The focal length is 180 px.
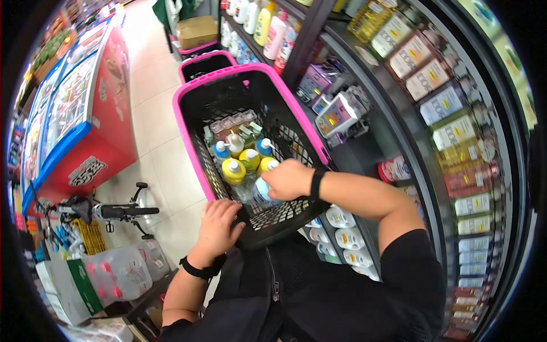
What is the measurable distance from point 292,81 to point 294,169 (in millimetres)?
408

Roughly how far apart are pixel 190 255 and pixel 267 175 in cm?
26.3

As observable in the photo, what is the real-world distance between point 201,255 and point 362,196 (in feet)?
1.15

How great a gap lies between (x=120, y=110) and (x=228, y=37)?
3.322 ft

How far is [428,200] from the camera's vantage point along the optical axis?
312mm

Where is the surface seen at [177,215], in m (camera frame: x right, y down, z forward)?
(-0.721, 0.358, 1.138)

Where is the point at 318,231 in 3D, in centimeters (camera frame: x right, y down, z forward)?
(31.9, 46.4, 119.1)

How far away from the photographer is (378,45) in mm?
327

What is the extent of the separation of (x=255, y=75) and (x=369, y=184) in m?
0.65

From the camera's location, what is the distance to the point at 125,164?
998 mm

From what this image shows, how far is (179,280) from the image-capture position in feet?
0.95

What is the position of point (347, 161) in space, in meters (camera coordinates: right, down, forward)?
(0.303, -0.028, 0.682)

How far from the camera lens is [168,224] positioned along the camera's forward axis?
1125 mm

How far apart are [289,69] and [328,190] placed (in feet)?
1.58

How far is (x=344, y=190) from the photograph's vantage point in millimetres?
312

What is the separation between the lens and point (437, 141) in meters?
0.31

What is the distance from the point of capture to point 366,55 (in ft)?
1.13

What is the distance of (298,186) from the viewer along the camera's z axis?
359 mm
